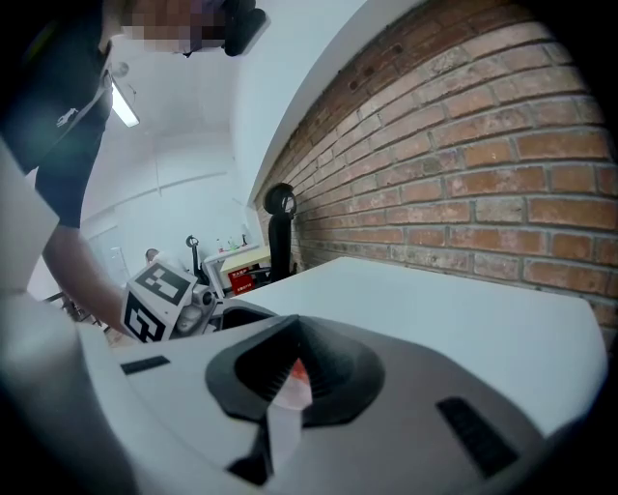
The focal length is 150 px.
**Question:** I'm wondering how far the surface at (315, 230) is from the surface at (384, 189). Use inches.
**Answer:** Roughly 18.5 inches

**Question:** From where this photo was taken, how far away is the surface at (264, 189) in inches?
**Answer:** Roughly 58.5 inches

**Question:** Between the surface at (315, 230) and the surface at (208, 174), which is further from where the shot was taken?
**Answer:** The surface at (208, 174)

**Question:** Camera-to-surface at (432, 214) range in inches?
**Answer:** Roughly 11.5 inches

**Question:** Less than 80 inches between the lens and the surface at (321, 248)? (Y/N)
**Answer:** Y

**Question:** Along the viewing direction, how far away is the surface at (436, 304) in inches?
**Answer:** Roughly 8.6 inches

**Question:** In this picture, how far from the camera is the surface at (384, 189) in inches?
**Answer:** Roughly 15.4 inches

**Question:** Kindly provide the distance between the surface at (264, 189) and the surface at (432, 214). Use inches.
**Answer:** Roughly 59.6 inches

